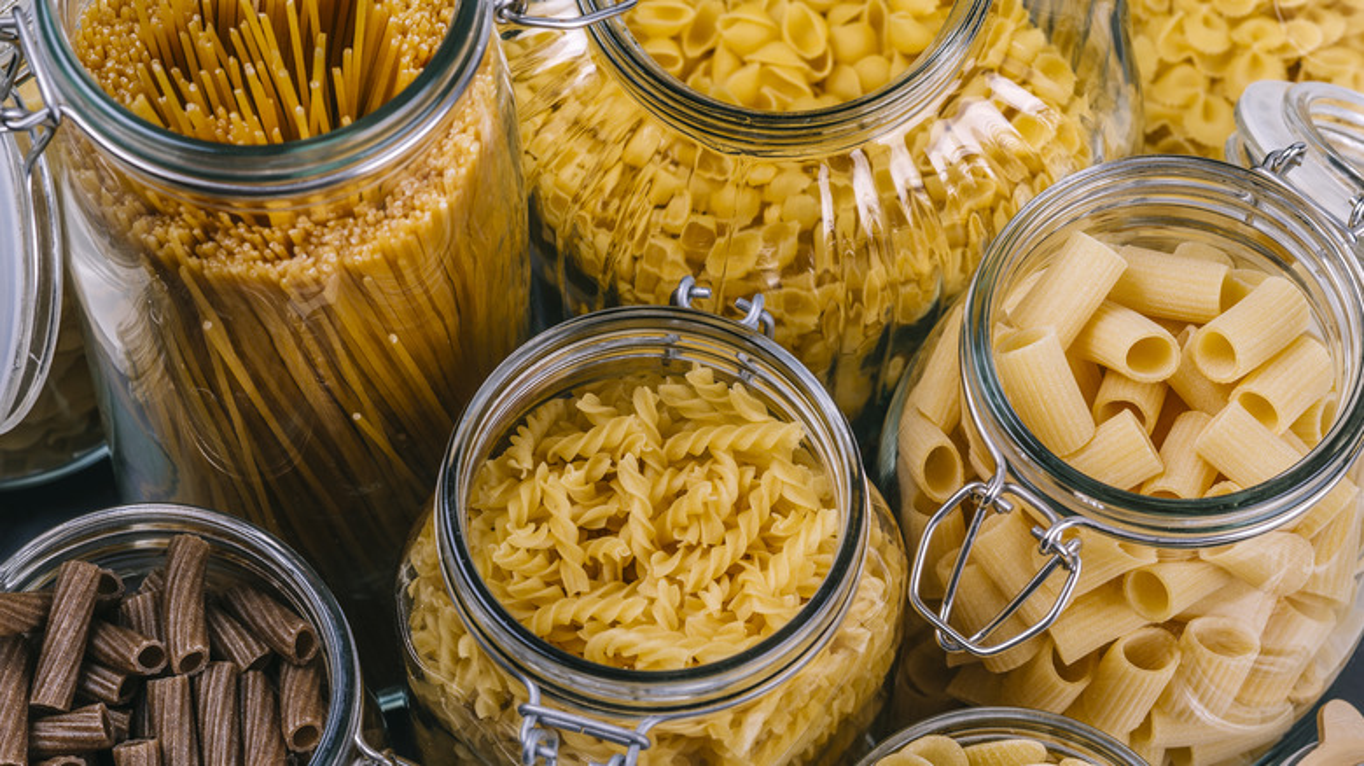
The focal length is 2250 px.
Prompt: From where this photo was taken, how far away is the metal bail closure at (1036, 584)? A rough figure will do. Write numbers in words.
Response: Five hundred forty millimetres.

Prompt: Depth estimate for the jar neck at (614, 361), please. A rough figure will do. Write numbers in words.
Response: Five hundred sixty-nine millimetres.

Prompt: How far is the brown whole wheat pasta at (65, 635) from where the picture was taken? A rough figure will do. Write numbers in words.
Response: Five hundred thirty-two millimetres.

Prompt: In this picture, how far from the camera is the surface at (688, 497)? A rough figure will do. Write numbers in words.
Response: Five hundred thirty-three millimetres.

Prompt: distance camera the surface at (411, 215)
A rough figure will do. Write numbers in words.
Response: Five hundred nineteen millimetres.

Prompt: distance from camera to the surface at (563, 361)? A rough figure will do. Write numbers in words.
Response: Five hundred sixty millimetres.

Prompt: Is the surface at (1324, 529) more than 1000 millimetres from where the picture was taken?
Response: Nope.

